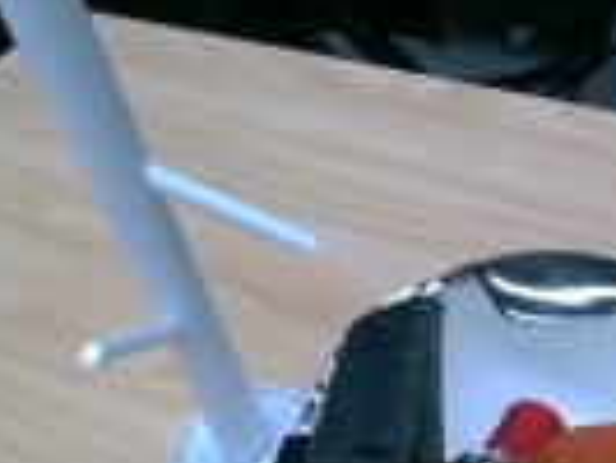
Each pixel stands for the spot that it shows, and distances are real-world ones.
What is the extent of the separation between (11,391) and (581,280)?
299 mm

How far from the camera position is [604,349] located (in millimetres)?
235

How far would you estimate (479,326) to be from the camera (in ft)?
0.83

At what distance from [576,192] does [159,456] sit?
0.22 m

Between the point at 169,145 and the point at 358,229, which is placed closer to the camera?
the point at 358,229

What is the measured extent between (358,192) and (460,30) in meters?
1.47

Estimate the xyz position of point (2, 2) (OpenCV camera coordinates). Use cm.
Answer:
(-7.3, -5.5, 27.2)

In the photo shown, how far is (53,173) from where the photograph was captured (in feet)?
1.98

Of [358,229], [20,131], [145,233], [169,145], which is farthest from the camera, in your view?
[20,131]

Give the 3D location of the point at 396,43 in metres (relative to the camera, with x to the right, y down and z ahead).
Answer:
(0.168, -0.339, 1.887)

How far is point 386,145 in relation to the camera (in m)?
0.54

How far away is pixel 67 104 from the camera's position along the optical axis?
28.7 centimetres

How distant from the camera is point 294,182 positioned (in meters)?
0.53

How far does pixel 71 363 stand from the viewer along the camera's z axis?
1.536ft

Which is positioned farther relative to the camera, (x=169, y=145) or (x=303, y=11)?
(x=303, y=11)

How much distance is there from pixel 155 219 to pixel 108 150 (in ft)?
0.09

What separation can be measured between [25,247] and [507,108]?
260mm

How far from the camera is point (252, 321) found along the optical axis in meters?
0.46

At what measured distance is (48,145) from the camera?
2.063 feet

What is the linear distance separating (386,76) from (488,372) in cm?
37.0

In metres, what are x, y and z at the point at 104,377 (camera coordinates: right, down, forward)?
(-0.087, 0.065, 0.455)

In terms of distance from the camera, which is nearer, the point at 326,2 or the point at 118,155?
the point at 118,155

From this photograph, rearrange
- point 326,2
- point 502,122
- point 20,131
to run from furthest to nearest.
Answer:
point 326,2 > point 20,131 > point 502,122
